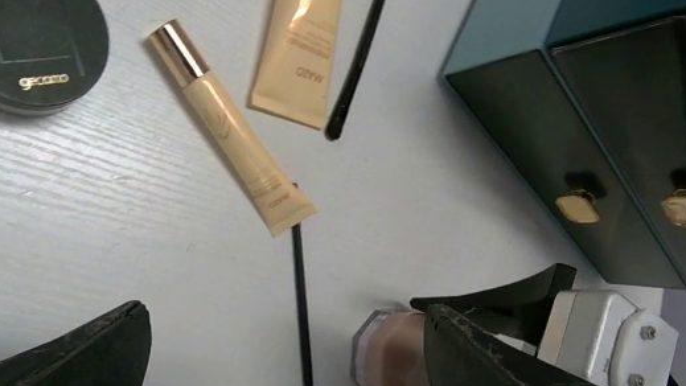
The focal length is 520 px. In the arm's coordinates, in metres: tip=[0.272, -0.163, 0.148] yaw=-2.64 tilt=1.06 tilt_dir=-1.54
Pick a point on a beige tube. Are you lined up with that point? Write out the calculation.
Beige tube: pixel (282, 205)
Where the gripper would land if lowered straight down: (120, 291)
Gap right in the picture ≈ 0.086 m
Gap up in the picture ≈ 0.046 m
Picture right, in the arm's axes = (cos(yaw), sin(yaw)) = (cos(-2.64), sin(-2.64)) = (-0.877, -0.481)
Picture up, in the arm's axes = (-sin(yaw), cos(yaw)) = (0.481, -0.877)
Move = gap right × picture right + gap up × picture up = 0.086 × (-0.877, -0.481) + 0.046 × (0.481, -0.877) = (-0.053, -0.082) m
Goal = tip + move = (0.272, -0.163) + (-0.053, -0.082) = (0.219, -0.245) m
Distance to move = √((-0.053)² + (-0.082)²) = 0.098 m
Lined up (within 0.02 m)? 0.098 ≥ 0.02, so no
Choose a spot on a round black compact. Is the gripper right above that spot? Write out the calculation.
Round black compact: pixel (20, 24)
Where the gripper would land if lowered straight down: (120, 291)
Gap right in the picture ≈ -0.050 m
Gap up in the picture ≈ 0.108 m
Picture right, in the arm's axes = (cos(yaw), sin(yaw)) = (cos(-2.64), sin(-2.64)) = (-0.877, -0.481)
Picture up, in the arm's axes = (-sin(yaw), cos(yaw)) = (0.481, -0.877)
Move = gap right × picture right + gap up × picture up = -0.050 × (-0.877, -0.481) + 0.108 × (0.481, -0.877) = (0.096, -0.071) m
Goal = tip + move = (0.272, -0.163) + (0.096, -0.071) = (0.368, -0.234) m
Distance to move = √(0.096² + (-0.071)²) = 0.119 m
Lined up (within 0.02 m)? 0.119 ≥ 0.02, so no
